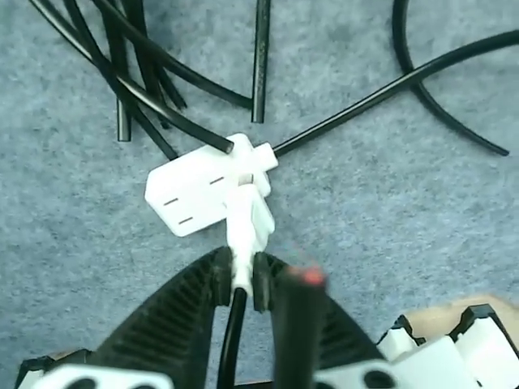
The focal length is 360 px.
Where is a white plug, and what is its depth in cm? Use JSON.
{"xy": [188, 190], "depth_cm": 15.0}
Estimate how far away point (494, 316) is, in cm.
21.1
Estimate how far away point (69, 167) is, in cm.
16.6
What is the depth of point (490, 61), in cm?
15.3
